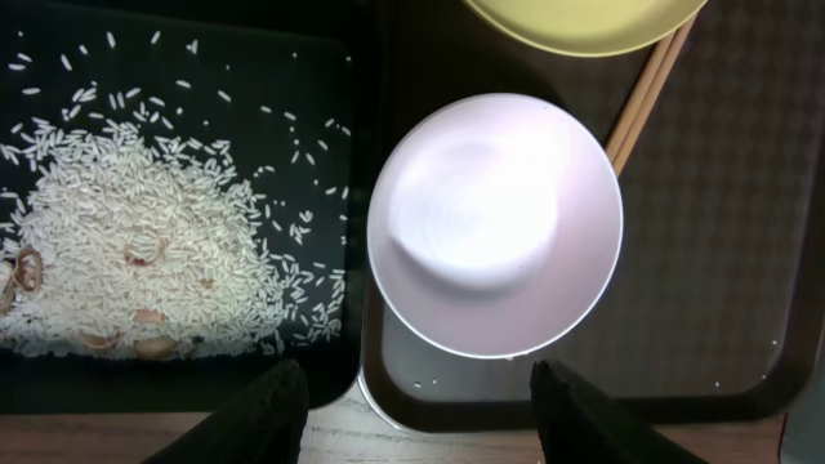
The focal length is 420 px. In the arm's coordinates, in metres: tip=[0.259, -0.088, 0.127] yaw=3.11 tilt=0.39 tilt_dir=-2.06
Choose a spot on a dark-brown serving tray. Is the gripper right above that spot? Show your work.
Dark-brown serving tray: pixel (722, 258)
Where the gripper would land: (375, 285)
Error right in the image ≈ 0.222 m
Error up in the image ≈ 0.002 m
Image right, in the arm's axes = (cos(yaw), sin(yaw)) = (cos(3.11), sin(3.11)) = (-1.000, 0.032)
Image up, in the arm's axes = (-sin(yaw), cos(yaw)) = (-0.032, -1.000)
Move = error right * image right + error up * image up = 0.222 * (-1.000, 0.032) + 0.002 * (-0.032, -1.000) = (-0.222, 0.005) m
Target = tip + move = (0.259, -0.088) + (-0.222, 0.005) = (0.037, -0.083) m
Distance to move = sqrt((-0.222)^2 + 0.005^2) = 0.222 m
Lined up (within 0.02 m)? 0.222 >= 0.02, so no
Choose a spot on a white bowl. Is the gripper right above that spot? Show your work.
White bowl: pixel (496, 226)
Where the gripper would land: (375, 285)
Error right in the image ≈ 0.069 m
Error up in the image ≈ 0.023 m
Image right, in the arm's axes = (cos(yaw), sin(yaw)) = (cos(3.11), sin(3.11)) = (-1.000, 0.032)
Image up, in the arm's axes = (-sin(yaw), cos(yaw)) = (-0.032, -1.000)
Move = error right * image right + error up * image up = 0.069 * (-1.000, 0.032) + 0.023 * (-0.032, -1.000) = (-0.070, -0.021) m
Target = tip + move = (0.259, -0.088) + (-0.070, -0.021) = (0.189, -0.109) m
Distance to move = sqrt((-0.070)^2 + (-0.021)^2) = 0.073 m
Lined up (within 0.02 m)? 0.073 >= 0.02, so no
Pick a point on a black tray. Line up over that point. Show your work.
Black tray: pixel (181, 379)
Where the gripper would land: (375, 285)
Error right in the image ≈ -0.093 m
Error up in the image ≈ -0.052 m
Image right, in the arm's axes = (cos(yaw), sin(yaw)) = (cos(3.11), sin(3.11)) = (-1.000, 0.032)
Image up, in the arm's axes = (-sin(yaw), cos(yaw)) = (-0.032, -1.000)
Move = error right * image right + error up * image up = -0.093 * (-1.000, 0.032) + (-0.052) * (-0.032, -1.000) = (0.095, 0.049) m
Target = tip + move = (0.259, -0.088) + (0.095, 0.049) = (0.354, -0.039) m
Distance to move = sqrt(0.095^2 + 0.049^2) = 0.107 m
Already lined up (within 0.02 m)? 0.107 >= 0.02, so no
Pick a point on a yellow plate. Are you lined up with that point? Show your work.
Yellow plate: pixel (582, 19)
Where the gripper would land: (375, 285)
Error right in the image ≈ 0.114 m
Error up in the image ≈ 0.136 m
Image right, in the arm's axes = (cos(yaw), sin(yaw)) = (cos(3.11), sin(3.11)) = (-1.000, 0.032)
Image up, in the arm's axes = (-sin(yaw), cos(yaw)) = (-0.032, -1.000)
Move = error right * image right + error up * image up = 0.114 * (-1.000, 0.032) + 0.136 * (-0.032, -1.000) = (-0.118, -0.132) m
Target = tip + move = (0.259, -0.088) + (-0.118, -0.132) = (0.141, -0.220) m
Distance to move = sqrt((-0.118)^2 + (-0.132)^2) = 0.177 m
Lined up (within 0.02 m)? 0.177 >= 0.02, so no
